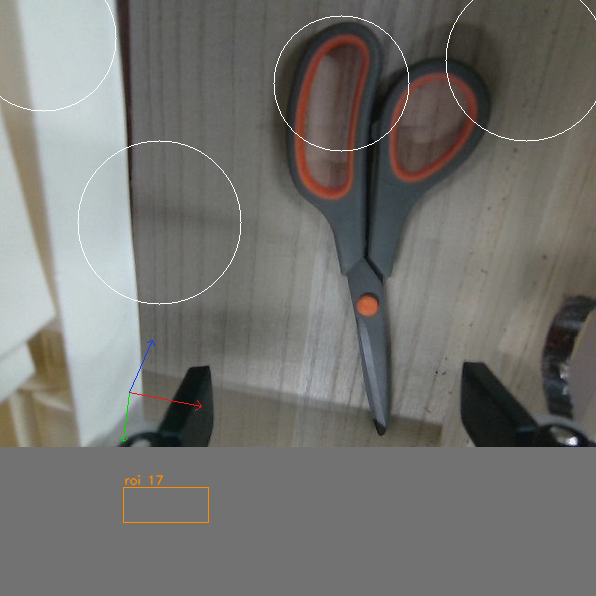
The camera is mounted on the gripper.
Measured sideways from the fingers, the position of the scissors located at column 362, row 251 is 1.7 cm to the right.
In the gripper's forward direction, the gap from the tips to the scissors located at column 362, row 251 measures 4.7 cm.
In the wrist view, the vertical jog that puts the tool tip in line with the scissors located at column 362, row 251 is 4.1 cm up.
